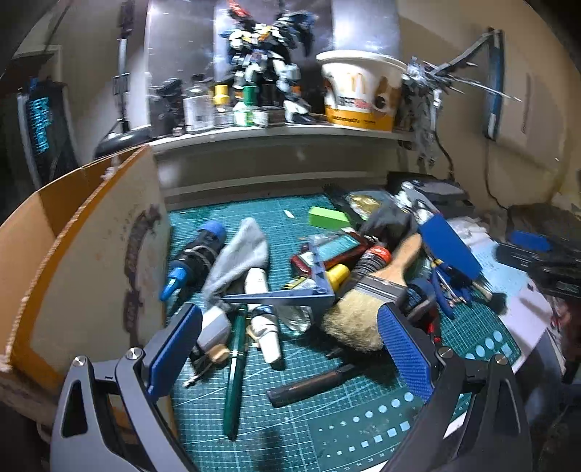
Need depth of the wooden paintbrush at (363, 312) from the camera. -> Depth: 15.9cm.
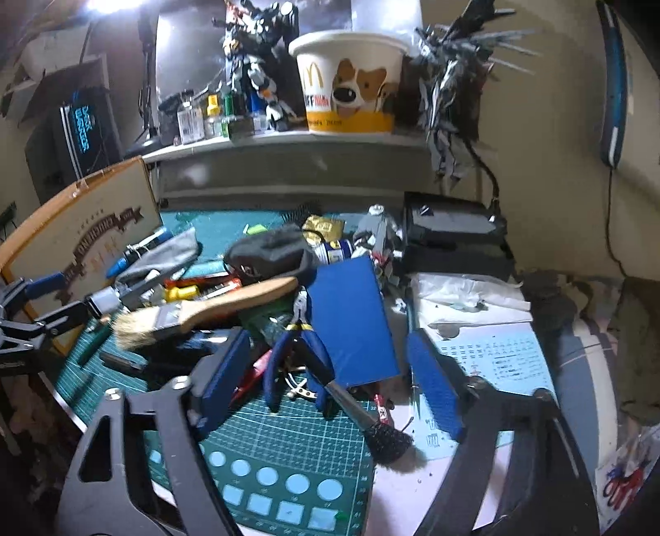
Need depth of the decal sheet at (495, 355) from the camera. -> Depth: 20.0cm.
